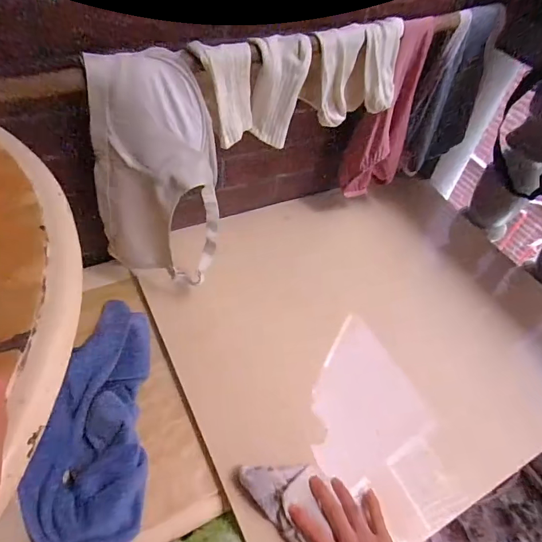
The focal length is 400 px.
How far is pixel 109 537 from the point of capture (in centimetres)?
44.0

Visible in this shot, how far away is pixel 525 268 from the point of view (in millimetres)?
838

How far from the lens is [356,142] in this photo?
28.50 inches

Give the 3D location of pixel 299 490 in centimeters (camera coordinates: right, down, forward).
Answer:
(3.3, 25.8, 47.1)

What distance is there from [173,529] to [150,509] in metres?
0.037

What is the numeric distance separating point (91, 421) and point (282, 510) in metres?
0.257

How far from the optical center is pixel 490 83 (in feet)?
2.893

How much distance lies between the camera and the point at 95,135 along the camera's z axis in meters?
0.488

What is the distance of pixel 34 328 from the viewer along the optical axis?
265 millimetres

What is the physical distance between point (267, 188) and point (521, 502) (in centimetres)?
88.8

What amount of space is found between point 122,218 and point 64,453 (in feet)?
1.010

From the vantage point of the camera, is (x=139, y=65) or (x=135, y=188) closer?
(x=139, y=65)

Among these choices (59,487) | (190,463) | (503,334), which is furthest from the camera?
(503,334)

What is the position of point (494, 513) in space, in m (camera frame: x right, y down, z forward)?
(0.487, 0.527, 0.873)

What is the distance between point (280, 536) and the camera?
1.497ft

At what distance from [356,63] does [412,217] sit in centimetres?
57.5

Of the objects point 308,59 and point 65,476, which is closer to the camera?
point 65,476

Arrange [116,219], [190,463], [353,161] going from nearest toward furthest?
[190,463], [116,219], [353,161]

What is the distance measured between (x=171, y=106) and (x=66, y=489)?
455mm

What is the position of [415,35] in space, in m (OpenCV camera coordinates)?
(0.219, -0.356, 0.607)

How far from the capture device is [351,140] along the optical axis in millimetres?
729

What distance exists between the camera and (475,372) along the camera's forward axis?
106.6 cm

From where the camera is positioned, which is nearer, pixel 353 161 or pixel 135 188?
pixel 135 188
